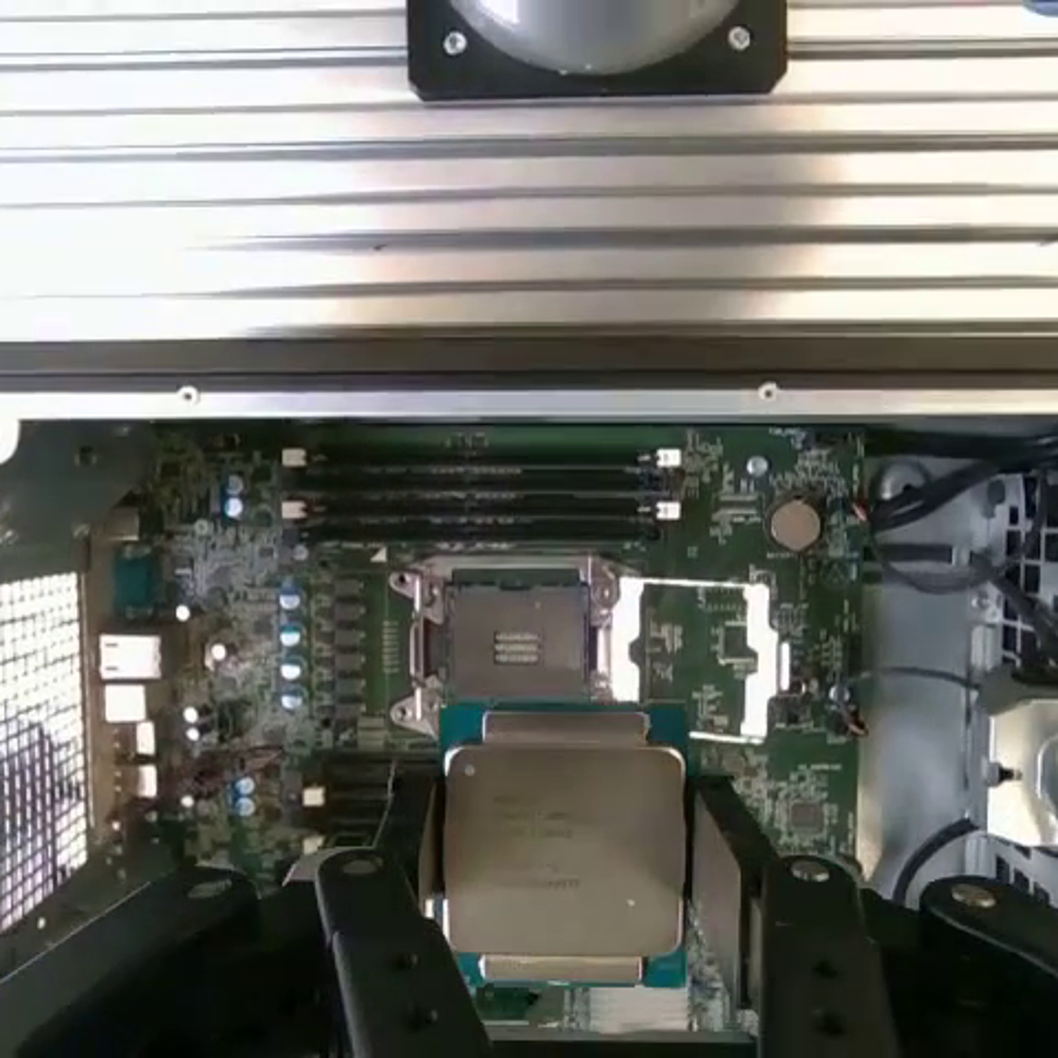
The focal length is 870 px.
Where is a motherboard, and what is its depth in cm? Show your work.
Location: (344, 583)
Opposite edges: (166, 655), (856, 655)
Span in pixels = 856 - 166 = 690 px
Physical span ≈ 28.0 cm
Distance from the camera = focal length · physical span / span in pixels = 870 · 28.0 / 690 = 35.3 cm
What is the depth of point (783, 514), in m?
0.352
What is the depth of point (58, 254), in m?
0.209
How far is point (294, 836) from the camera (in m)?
0.365
